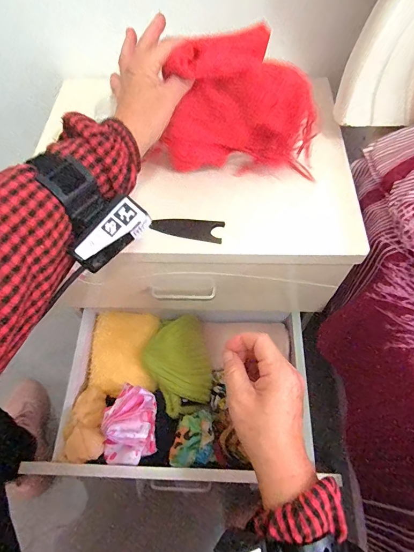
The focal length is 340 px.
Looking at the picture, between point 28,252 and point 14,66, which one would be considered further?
point 14,66

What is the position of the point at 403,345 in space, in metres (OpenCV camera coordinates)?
(0.224, 0.080, 0.388)

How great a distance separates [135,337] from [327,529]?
447 millimetres

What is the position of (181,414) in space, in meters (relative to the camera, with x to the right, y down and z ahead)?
(-0.044, 0.239, 0.591)

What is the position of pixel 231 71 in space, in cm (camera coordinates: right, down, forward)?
(2.4, -20.0, 33.4)

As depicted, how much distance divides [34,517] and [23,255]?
28.78 inches

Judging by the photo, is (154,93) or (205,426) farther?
(205,426)

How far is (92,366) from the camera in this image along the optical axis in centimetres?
63.8

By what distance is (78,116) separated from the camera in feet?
0.932

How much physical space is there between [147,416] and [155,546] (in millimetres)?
329

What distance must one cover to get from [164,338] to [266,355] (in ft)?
1.210

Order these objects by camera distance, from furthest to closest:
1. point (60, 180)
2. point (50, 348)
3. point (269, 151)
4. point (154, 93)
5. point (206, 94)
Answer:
point (50, 348), point (269, 151), point (206, 94), point (154, 93), point (60, 180)

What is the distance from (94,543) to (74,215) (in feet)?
2.354

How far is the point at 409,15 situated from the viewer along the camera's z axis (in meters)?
0.389

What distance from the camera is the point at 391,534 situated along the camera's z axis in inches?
16.02

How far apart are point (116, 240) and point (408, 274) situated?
34.4 cm

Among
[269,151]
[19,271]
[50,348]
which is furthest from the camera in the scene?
[50,348]

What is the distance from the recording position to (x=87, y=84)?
0.652 metres

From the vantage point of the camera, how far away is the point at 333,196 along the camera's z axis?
46.6 centimetres

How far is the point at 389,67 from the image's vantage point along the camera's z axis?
43.1 cm

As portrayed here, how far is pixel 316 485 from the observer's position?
0.260 metres

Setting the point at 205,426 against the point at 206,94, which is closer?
the point at 206,94

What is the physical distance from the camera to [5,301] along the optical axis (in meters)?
0.235
